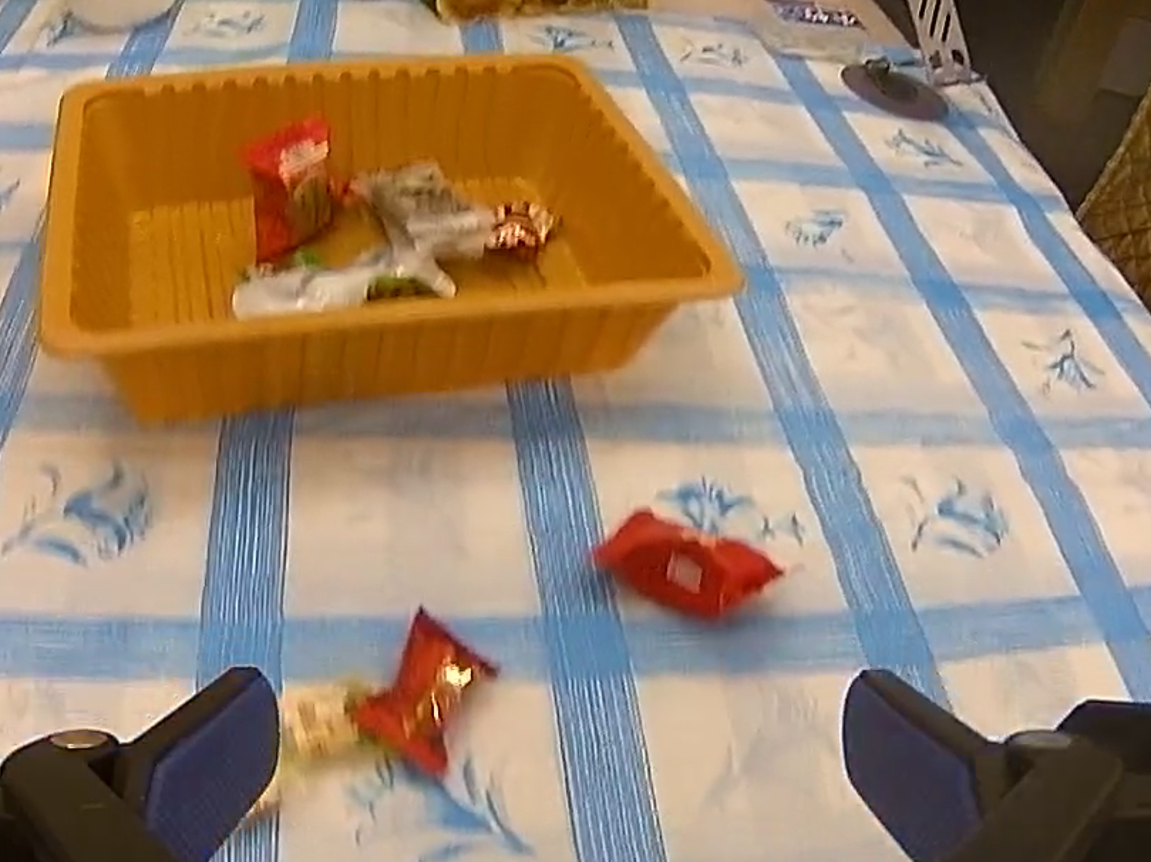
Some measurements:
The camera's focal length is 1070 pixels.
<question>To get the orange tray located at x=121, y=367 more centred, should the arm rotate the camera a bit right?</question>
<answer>No</answer>
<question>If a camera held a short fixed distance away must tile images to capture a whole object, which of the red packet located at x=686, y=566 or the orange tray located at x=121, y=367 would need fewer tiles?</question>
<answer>The red packet</answer>
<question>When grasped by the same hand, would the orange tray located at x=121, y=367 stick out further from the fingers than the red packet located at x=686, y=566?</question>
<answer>Yes</answer>
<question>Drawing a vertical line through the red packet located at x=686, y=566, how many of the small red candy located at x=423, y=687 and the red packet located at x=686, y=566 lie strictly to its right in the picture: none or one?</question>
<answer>None</answer>
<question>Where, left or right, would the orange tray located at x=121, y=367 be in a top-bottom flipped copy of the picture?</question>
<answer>Left</answer>
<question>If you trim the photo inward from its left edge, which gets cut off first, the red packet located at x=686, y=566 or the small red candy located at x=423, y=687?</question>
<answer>The small red candy</answer>
